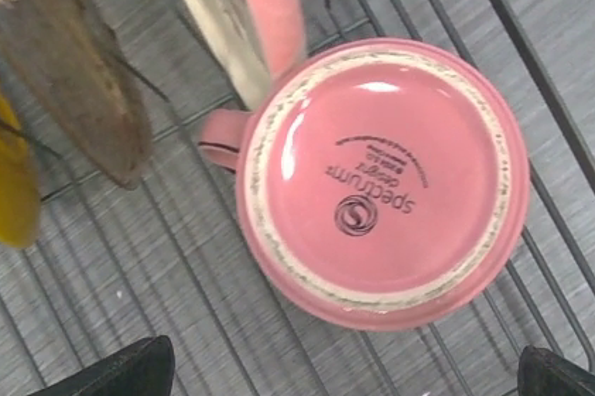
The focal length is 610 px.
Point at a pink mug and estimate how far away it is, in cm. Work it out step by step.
Location: (376, 156)
Edge pixels: (252, 249), (514, 118)
Size in pixels = √((514 - 252)² + (249 - 118)²) = 293 px
Actual size ≈ 8.3 cm
Distance = focal length × actual size / size in pixels = 610 × 8.3 / 293 = 17.3 cm
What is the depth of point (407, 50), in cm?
17.3
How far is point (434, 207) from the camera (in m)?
0.17
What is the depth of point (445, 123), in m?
0.17
